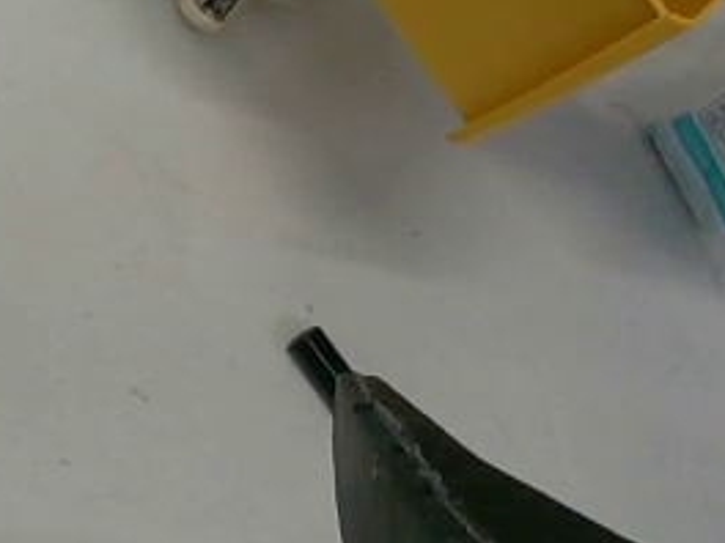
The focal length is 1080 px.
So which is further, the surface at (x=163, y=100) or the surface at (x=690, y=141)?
surface at (x=690, y=141)
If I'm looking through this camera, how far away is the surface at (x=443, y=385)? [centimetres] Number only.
42.3
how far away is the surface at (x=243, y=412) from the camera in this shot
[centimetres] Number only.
36.6
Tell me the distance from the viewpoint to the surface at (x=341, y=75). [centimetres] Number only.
43.3
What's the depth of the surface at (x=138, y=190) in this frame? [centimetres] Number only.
36.2
